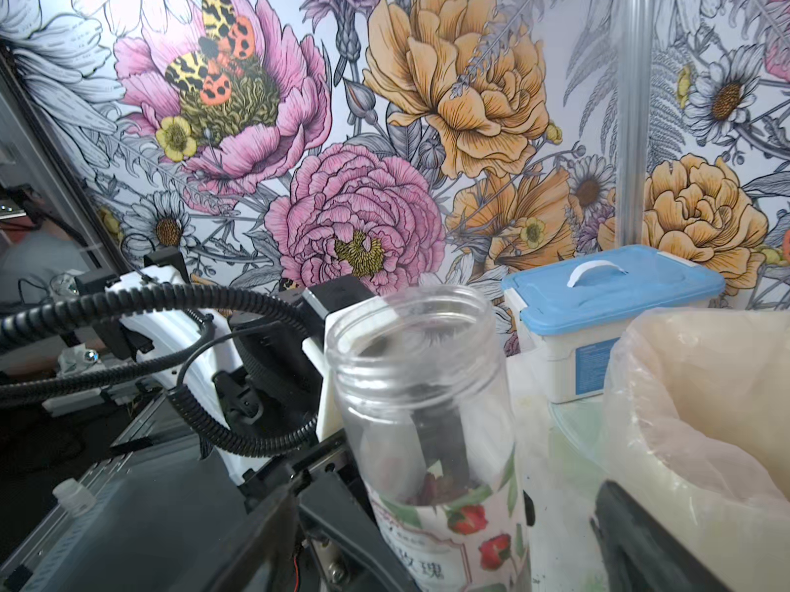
Query: Tell me how far the end effector's fingertips are from the cream plastic bag located at x=747, y=410.
Result: 38.2 cm
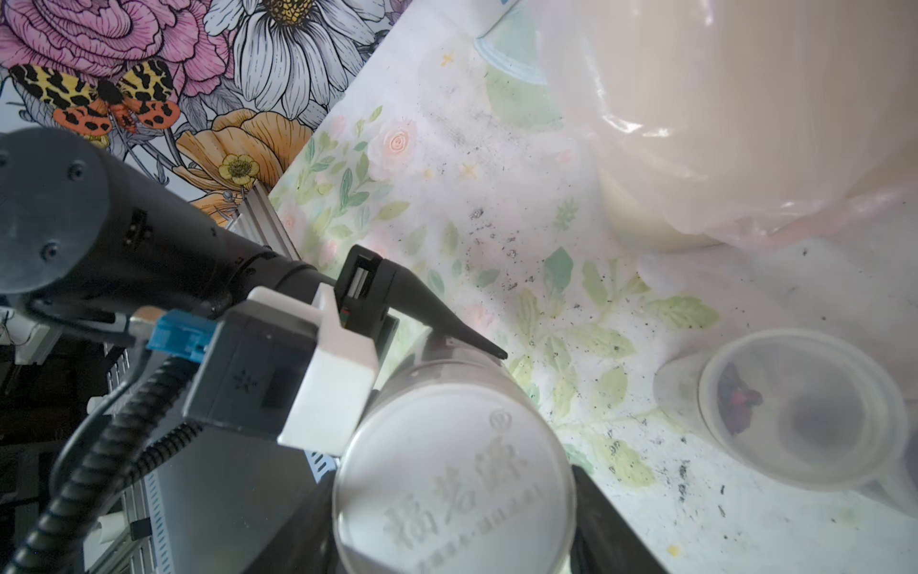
Query: Tell me how far the end effector's fingertips are from the embossed translucent-white lid located at x=455, y=476.
Result: 1.6 cm
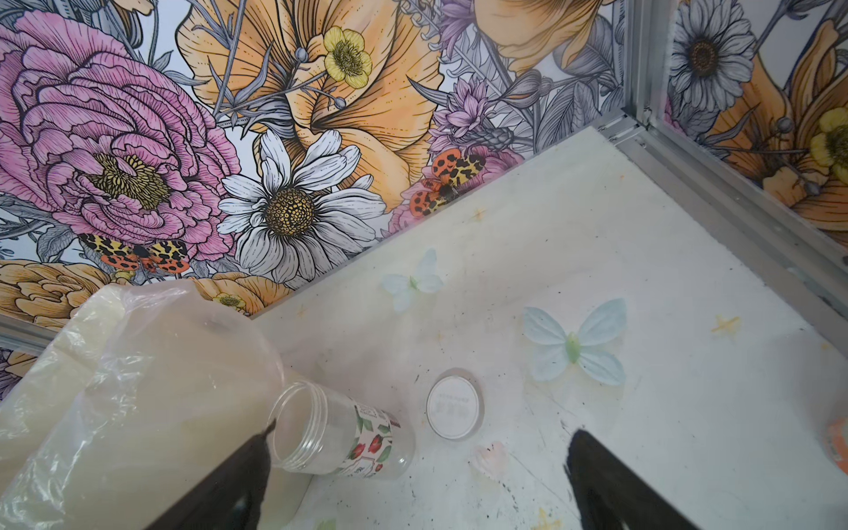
Query: Tell me how far the end effector's fingertips are from the plastic bag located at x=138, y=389.
Result: 23.2 cm
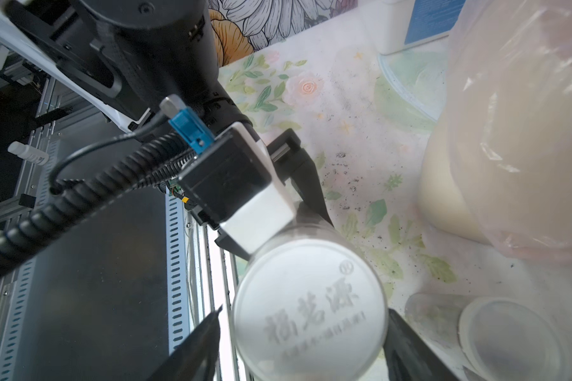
Query: Tell me how far the end effector's fingertips are from the white lid located at x=508, y=333.
Result: 15.3 cm
